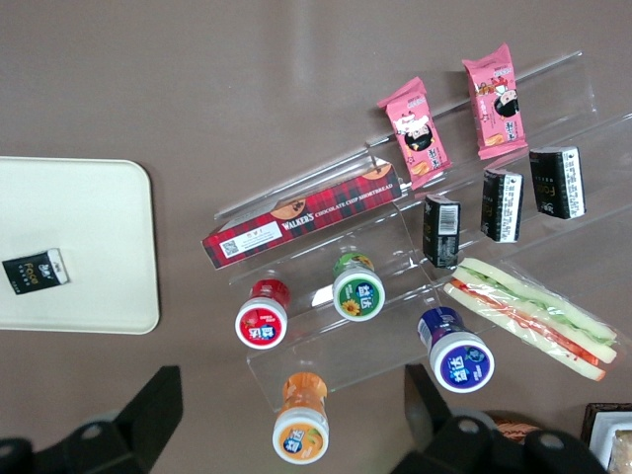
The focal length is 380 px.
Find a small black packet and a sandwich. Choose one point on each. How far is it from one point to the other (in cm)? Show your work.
Small black packet: at (441, 212), depth ≈ 40.3 cm
Sandwich: at (529, 311), depth ≈ 35.2 cm
Gap in the image plane ≈ 11.6 cm
Depth gap = 40.3 - 35.2 = 5.1 cm
Distance = √(gap in the image plane² + depth gap²) = √(11.6² + 5.1²) = 12.7 cm
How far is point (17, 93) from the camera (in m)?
0.52
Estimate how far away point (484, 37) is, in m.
0.49
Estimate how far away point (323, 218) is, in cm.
44.0
